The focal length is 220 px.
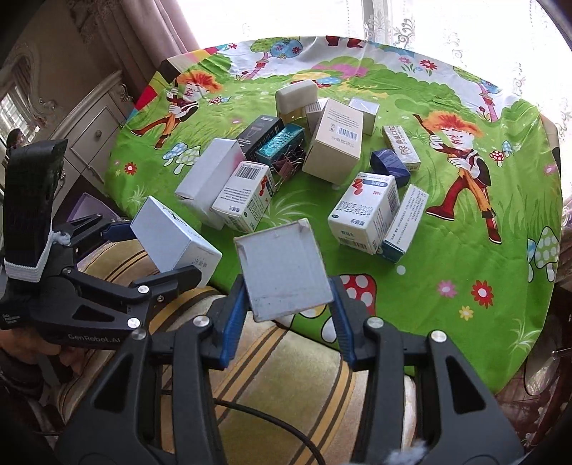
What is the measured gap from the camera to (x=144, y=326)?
0.281 feet

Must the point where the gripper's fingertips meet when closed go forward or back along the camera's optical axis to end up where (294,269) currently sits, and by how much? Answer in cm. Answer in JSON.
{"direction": "back", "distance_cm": 2.7}

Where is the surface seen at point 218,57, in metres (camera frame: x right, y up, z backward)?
(-0.214, 0.496, -0.497)

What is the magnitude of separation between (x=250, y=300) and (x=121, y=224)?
15.6 cm

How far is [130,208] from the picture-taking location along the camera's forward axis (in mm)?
311

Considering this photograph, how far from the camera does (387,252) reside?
0.613 feet

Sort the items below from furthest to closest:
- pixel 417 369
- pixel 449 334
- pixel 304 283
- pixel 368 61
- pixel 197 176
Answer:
pixel 368 61 > pixel 197 176 > pixel 449 334 > pixel 304 283 > pixel 417 369

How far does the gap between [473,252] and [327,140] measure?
0.680 ft

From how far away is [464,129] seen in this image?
27.4cm

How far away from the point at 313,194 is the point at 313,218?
0.104 feet

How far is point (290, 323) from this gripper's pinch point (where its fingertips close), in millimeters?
84

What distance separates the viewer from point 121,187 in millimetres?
338

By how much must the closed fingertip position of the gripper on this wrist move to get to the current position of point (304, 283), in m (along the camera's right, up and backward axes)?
(0.006, 0.008, 0.030)

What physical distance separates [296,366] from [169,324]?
0.106m

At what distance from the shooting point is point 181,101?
1.456 feet

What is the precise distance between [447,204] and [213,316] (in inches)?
10.47

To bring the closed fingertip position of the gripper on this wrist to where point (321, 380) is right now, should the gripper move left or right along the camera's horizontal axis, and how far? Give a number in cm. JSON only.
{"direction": "right", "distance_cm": 2.2}

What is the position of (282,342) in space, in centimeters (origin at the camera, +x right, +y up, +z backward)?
(-0.6, -9.8, -16.0)

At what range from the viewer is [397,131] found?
0.268 m

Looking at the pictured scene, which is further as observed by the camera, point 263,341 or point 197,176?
point 197,176

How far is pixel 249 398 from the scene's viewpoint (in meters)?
0.109

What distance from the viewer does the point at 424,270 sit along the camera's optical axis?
0.187m

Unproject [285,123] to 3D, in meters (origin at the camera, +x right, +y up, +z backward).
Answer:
(-0.006, 0.143, -0.297)

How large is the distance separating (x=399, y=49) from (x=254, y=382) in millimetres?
686

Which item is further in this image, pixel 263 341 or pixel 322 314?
pixel 322 314

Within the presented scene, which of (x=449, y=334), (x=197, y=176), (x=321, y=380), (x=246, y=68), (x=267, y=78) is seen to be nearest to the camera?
(x=321, y=380)

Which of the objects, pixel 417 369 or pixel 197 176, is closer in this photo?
pixel 417 369
